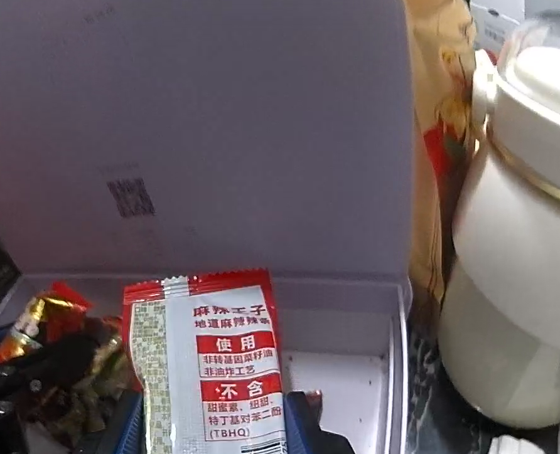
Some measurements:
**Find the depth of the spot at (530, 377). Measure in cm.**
The spot at (530, 377) lies at roughly 11.8cm from the camera.

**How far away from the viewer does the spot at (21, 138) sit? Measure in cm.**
The spot at (21, 138) has a depth from the camera of 14.4cm.

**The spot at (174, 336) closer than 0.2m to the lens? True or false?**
true

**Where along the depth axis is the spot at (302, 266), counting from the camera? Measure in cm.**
The spot at (302, 266) appears at a camera distance of 16.0cm.

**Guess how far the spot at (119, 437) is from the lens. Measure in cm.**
The spot at (119, 437) is at a depth of 7.8cm.

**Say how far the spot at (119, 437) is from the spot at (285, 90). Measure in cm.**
The real-world distance between the spot at (119, 437) and the spot at (285, 90) is approximately 11.1cm.

